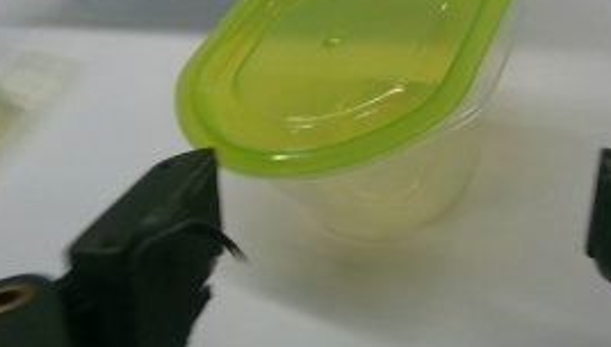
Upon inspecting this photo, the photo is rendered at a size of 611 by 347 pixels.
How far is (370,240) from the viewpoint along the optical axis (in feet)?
0.585

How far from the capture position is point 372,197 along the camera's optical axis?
0.184 metres

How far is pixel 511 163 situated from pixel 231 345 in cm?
11.8

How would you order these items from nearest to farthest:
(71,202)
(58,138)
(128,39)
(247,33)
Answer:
(247,33), (71,202), (58,138), (128,39)

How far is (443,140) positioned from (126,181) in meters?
0.163

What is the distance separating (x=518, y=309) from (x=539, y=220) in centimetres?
3.0

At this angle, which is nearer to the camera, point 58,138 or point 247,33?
point 247,33

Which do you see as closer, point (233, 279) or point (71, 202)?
point (233, 279)

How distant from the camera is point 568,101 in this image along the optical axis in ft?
0.563

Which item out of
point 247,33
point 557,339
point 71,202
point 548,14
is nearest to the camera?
point 557,339

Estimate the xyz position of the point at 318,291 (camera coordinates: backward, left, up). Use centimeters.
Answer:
(-17.7, -0.5, -4.1)

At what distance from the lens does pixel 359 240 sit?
0.592 feet

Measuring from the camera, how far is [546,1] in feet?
0.669

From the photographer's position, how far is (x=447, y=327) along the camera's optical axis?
149 mm

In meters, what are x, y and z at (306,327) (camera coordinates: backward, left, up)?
(-0.172, -0.001, -0.052)

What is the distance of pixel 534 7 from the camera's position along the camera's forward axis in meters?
0.205

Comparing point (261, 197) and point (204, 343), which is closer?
point (204, 343)

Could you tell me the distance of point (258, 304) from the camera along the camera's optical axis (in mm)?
186

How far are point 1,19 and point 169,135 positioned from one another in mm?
332

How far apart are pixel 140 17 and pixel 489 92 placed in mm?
275

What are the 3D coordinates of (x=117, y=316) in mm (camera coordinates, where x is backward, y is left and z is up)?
(-70, 25, -19)

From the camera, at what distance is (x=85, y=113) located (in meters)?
0.321

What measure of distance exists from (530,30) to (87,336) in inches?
7.74
